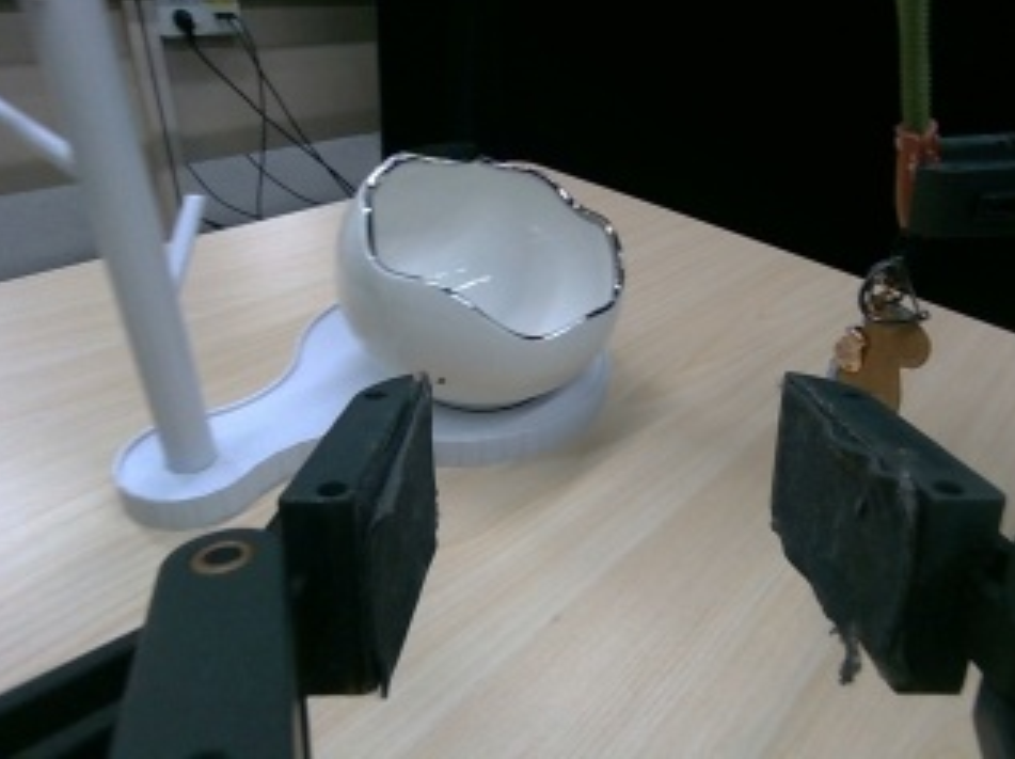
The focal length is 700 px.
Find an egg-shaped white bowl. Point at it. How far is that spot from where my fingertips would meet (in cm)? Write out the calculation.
Where the fingertips would meet: at (609, 421), depth ≈ 11.4 cm
Egg-shaped white bowl: at (481, 277), depth ≈ 37.6 cm
Ahead = object depth − fingertip depth = 37.6 − 11.4 = 26.2 cm
Right of the fingertips ≈ -4.7 cm
Down from the fingertips ≈ -6.0 cm
Total distance = √(ahead² + right² + down²) = √(26.2² + (-4.7)² + (-6.0)²) = 27.3 cm
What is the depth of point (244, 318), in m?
0.419
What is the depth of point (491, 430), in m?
0.324
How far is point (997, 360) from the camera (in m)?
0.455
